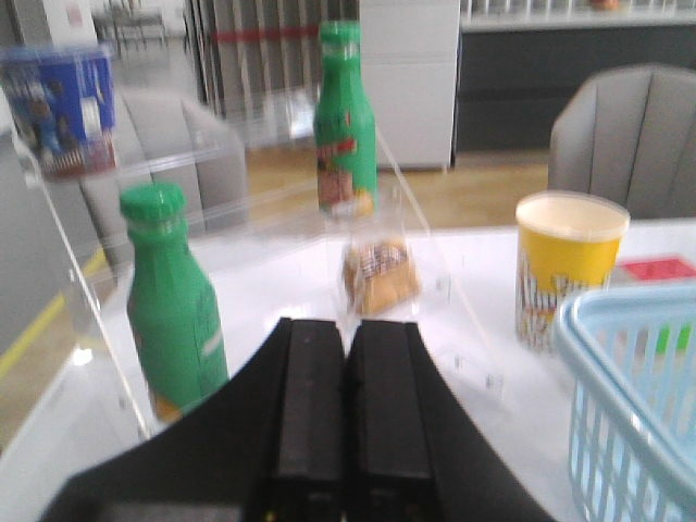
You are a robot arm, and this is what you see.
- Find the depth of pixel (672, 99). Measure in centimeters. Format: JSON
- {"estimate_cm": 154.7}
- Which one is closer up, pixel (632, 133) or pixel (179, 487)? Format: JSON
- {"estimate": "pixel (179, 487)"}
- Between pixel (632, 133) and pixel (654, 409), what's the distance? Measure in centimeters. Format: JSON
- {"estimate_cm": 137.6}
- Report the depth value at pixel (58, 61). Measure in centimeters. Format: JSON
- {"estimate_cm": 42.0}
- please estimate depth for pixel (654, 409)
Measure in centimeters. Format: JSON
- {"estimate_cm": 48.8}
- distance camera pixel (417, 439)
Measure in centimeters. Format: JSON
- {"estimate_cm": 7.7}
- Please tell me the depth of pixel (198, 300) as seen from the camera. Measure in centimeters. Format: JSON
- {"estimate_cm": 39.8}
